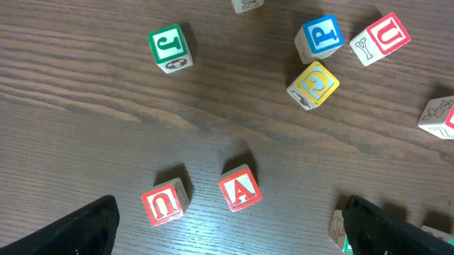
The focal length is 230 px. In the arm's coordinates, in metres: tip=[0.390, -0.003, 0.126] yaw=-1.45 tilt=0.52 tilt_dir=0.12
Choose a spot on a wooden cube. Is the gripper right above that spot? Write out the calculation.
Wooden cube: pixel (314, 85)
Going straight down, the gripper lands at: (227, 173)
Offset right in the picture ≈ 0.076 m
Offset up in the picture ≈ 0.077 m
Picture right, in the arm's axes = (cos(yaw), sin(yaw)) = (cos(-1.45), sin(-1.45)) = (0.121, -0.993)
Picture up, in the arm's axes = (-sin(yaw), cos(yaw)) = (0.993, 0.121)
Move = offset right * picture right + offset up * picture up = 0.076 * (0.121, -0.993) + 0.077 * (0.993, 0.121) = (0.086, -0.066) m
Goal = tip + move = (0.390, -0.003) + (0.086, -0.066) = (0.476, -0.069) m
Distance to move = sqrt(0.086^2 + (-0.066)^2) = 0.108 m
Lined up (within 0.02 m)? 0.108 >= 0.02, so no
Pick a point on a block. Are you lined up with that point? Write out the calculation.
Block: pixel (384, 36)
Going straight down, the gripper lands at: (227, 173)
Offset right in the picture ≈ 0.138 m
Offset up in the picture ≈ 0.121 m
Picture right, in the arm's axes = (cos(yaw), sin(yaw)) = (cos(-1.45), sin(-1.45)) = (0.121, -0.993)
Picture up, in the arm's axes = (-sin(yaw), cos(yaw)) = (0.993, 0.121)
Move = offset right * picture right + offset up * picture up = 0.138 * (0.121, -0.993) + 0.121 * (0.993, 0.121) = (0.137, -0.122) m
Goal = tip + move = (0.390, -0.003) + (0.137, -0.122) = (0.527, -0.125) m
Distance to move = sqrt(0.137^2 + (-0.122)^2) = 0.183 m
Lined up (within 0.02 m)? 0.183 >= 0.02, so no
